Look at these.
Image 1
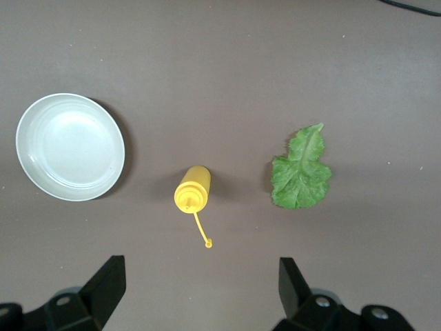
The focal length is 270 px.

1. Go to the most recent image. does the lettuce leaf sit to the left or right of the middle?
right
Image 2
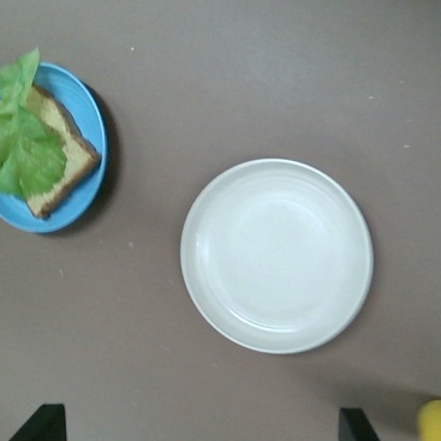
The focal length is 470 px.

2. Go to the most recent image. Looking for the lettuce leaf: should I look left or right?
left
